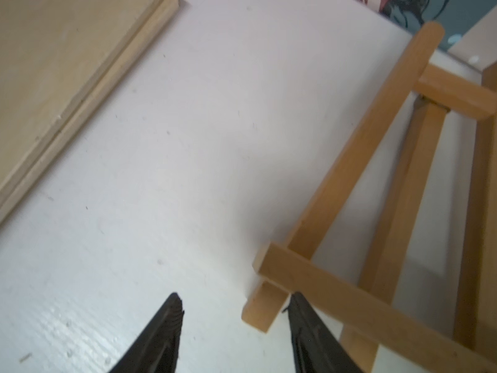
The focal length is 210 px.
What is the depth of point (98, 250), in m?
0.162
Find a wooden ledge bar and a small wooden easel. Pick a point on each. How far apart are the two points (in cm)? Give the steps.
Wooden ledge bar: at (338, 298), depth ≈ 11.8 cm
Small wooden easel: at (375, 324), depth ≈ 11.6 cm
Offset in the image plane ≈ 2.4 cm
Depth offset = 11.8 − 11.6 = 0.2 cm
Straight-line distance = √(offset in the image plane² + depth offset²) = √(2.4² + 0.2²) = 2.4 cm
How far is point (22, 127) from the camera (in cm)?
15.9
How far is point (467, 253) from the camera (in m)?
0.159
